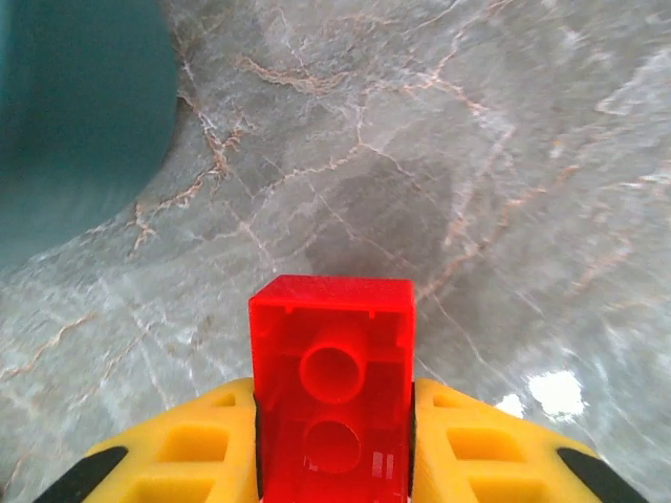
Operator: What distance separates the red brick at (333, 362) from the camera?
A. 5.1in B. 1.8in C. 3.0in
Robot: C
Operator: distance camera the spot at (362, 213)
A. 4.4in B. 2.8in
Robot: A
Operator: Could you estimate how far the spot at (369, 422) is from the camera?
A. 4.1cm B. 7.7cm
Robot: B
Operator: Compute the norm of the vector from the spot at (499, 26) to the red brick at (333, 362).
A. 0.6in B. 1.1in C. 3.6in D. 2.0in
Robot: C
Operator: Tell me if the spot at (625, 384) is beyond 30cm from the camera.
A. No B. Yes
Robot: A
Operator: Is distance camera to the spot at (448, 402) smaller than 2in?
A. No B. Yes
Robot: A
